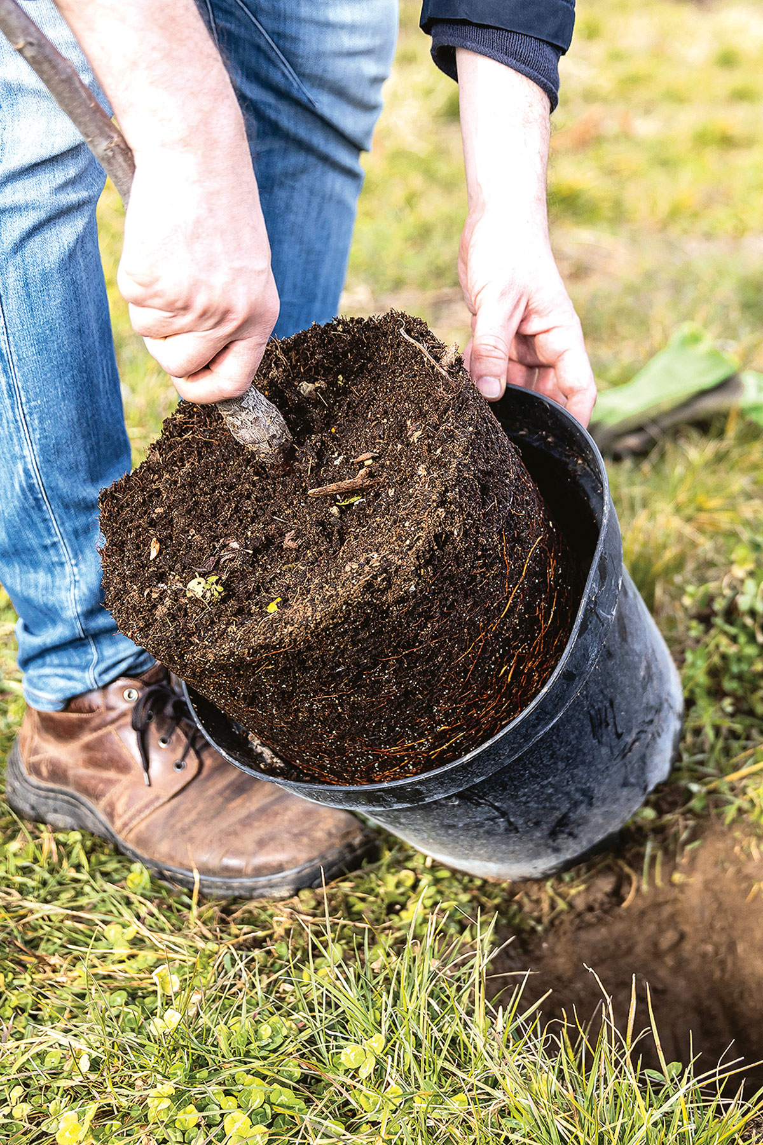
Could a parallel gripper set to 500 mm close around the black plastic pot at (x=568, y=717)?

yep

Please, the length of the dark blue sleeve cuff at (x=500, y=51)?

85 mm

Am I right that the soil clump at (x=349, y=560) is wider than 100 mm?

yep

closest to cam between the soil clump at (x=349, y=560) and the dark blue sleeve cuff at (x=500, y=51)?

the soil clump

